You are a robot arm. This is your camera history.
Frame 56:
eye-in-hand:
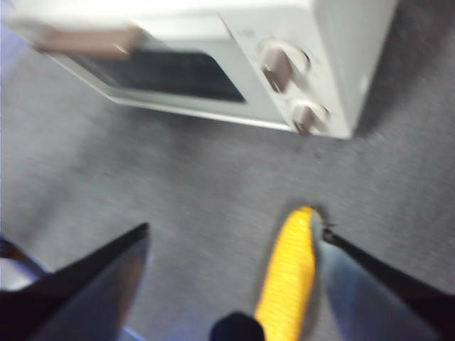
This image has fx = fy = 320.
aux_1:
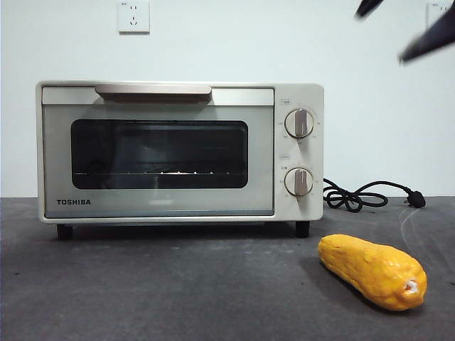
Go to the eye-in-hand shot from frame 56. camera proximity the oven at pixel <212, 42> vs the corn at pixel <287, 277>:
the oven
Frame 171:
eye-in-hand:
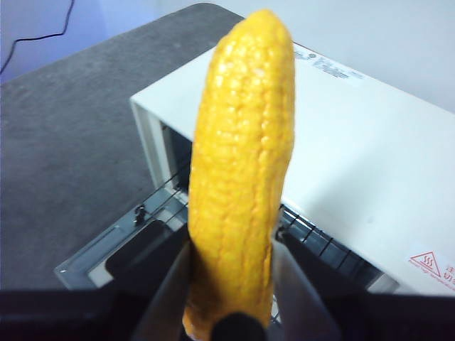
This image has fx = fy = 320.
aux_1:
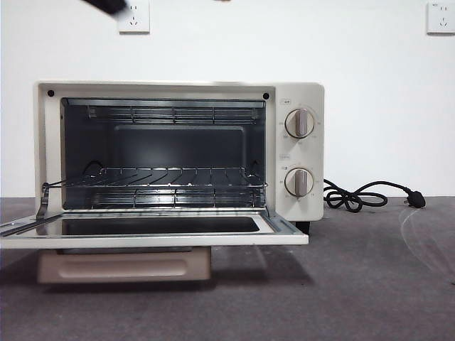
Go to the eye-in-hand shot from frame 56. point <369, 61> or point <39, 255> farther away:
point <39, 255>
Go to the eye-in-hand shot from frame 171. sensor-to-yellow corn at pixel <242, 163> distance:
100 millimetres
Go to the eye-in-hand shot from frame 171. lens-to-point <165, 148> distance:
380 millimetres
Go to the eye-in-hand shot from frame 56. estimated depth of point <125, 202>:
440 millimetres
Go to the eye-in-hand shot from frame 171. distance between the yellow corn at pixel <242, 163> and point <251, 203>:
14 millimetres
